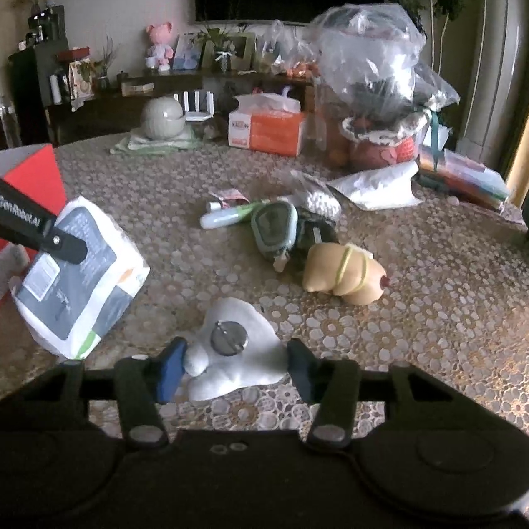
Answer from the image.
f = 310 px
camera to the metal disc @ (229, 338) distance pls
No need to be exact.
14 cm.
